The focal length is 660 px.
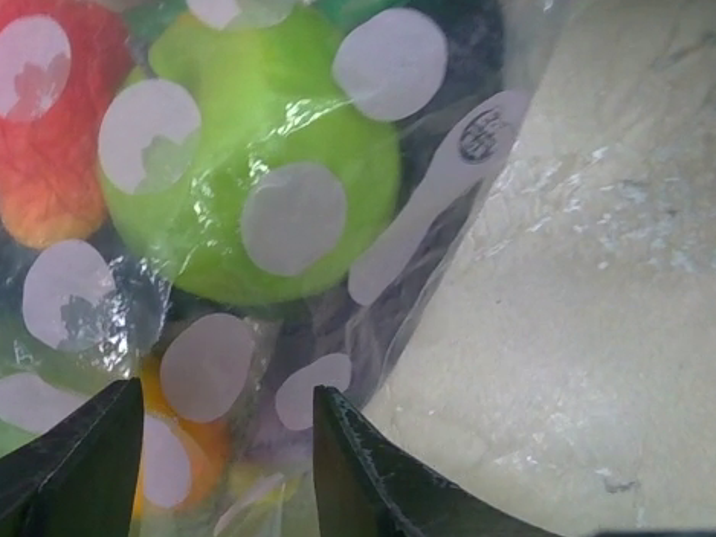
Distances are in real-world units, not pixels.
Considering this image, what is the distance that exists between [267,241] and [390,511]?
0.08 m

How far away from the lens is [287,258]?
0.15m

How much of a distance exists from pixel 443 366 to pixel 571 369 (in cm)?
4.7

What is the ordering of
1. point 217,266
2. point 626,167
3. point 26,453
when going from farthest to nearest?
point 626,167
point 217,266
point 26,453

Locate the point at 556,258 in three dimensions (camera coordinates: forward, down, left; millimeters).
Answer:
(257, -3, -72)

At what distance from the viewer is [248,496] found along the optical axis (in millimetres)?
186

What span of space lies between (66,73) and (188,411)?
0.09 m

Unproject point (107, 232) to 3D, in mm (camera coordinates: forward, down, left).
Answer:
(143, -8, 57)

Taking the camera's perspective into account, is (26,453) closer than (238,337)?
Yes

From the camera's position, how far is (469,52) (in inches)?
6.11

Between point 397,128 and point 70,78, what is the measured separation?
77mm

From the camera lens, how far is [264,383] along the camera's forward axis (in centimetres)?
16.6

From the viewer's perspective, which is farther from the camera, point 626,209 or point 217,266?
point 626,209

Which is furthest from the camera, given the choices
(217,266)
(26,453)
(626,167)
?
(626,167)

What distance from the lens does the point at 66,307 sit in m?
0.14

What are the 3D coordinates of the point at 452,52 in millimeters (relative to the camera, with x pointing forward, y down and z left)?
(152, -48, -20)

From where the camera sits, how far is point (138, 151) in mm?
142

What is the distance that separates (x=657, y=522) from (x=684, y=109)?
15.4 cm

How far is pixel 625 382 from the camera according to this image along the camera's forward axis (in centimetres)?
26.2

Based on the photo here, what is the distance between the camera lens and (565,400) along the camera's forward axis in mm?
261

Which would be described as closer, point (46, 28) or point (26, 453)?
point (26, 453)

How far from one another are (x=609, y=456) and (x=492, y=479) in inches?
1.75

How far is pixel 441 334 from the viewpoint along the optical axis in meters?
0.26
